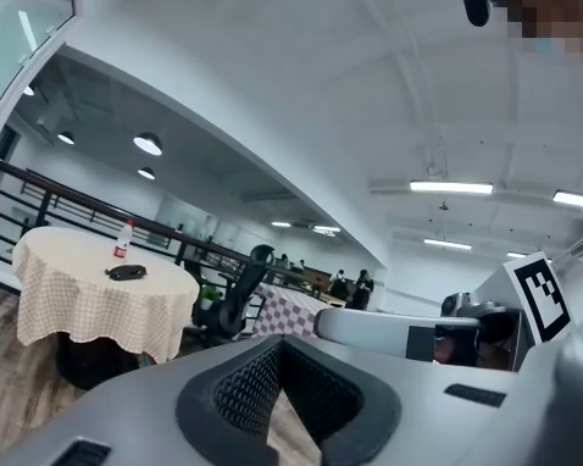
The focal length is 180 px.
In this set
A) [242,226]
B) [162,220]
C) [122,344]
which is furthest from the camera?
[242,226]

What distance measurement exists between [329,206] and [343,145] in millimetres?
1300

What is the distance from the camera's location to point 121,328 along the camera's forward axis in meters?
0.47

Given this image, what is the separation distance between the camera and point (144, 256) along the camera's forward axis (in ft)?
3.51

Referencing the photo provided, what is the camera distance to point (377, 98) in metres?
2.21

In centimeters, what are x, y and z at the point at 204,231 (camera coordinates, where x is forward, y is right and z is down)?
(716.5, -362.1, -9.9)

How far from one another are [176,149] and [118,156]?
206.6 centimetres

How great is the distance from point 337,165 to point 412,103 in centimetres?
163.0

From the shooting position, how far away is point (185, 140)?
4.13m

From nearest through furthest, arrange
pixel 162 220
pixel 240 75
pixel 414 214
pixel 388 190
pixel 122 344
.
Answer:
1. pixel 122 344
2. pixel 240 75
3. pixel 388 190
4. pixel 414 214
5. pixel 162 220

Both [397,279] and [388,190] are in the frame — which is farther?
[397,279]

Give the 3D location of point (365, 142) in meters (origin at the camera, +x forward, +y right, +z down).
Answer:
(3.098, 1.357, -1.671)

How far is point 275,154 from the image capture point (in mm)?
2267

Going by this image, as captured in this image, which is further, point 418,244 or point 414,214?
point 418,244

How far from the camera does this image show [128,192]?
4.92 meters

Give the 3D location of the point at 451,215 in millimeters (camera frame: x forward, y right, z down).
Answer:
(3718, 3908, -471)

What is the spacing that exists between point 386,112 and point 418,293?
4994 millimetres

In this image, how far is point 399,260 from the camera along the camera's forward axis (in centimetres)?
552.3

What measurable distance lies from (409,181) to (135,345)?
187.80 inches

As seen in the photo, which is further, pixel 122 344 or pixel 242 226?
pixel 242 226

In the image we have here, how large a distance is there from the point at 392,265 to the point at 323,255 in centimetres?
248.3

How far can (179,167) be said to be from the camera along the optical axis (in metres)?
5.57

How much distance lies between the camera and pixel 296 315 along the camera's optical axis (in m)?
1.48
